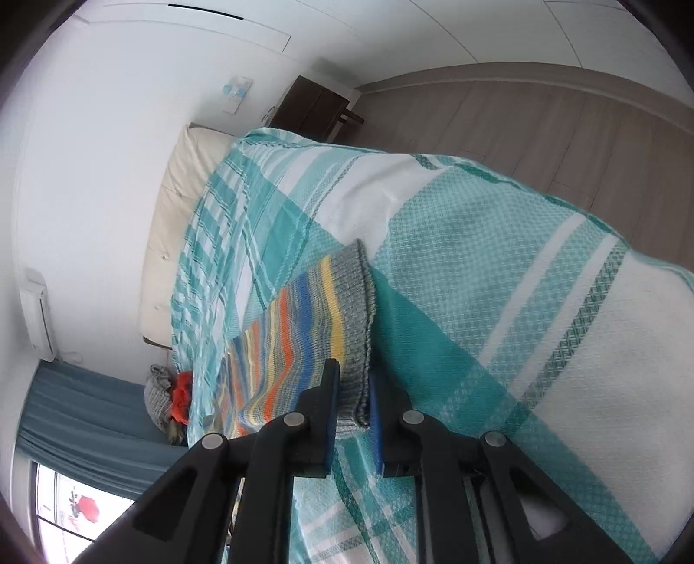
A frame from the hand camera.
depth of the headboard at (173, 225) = 130.6 centimeters
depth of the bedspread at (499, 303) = 7.6 centimeters
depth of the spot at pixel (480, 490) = 5.4 centimeters
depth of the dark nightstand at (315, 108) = 113.3 centimeters
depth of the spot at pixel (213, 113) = 118.5 centimeters
